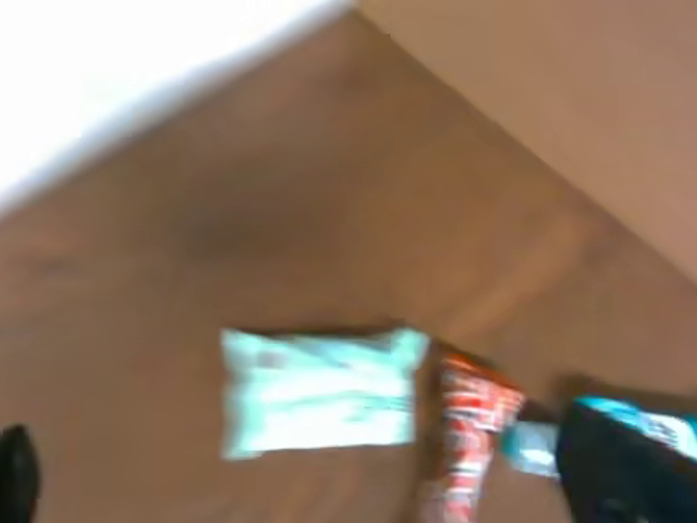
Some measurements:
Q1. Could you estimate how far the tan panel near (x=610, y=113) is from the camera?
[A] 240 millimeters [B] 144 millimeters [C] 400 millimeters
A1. C

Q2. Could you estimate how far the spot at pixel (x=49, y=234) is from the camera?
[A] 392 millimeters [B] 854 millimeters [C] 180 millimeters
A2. A

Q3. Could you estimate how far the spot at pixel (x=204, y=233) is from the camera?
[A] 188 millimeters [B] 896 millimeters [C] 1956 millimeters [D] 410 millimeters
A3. D

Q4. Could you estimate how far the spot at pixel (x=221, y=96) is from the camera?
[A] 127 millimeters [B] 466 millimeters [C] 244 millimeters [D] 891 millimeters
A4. B

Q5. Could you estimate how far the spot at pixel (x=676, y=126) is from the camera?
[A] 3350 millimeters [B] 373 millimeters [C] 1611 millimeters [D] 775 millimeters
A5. B

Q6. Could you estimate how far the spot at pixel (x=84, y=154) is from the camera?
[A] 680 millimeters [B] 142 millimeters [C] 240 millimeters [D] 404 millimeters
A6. D

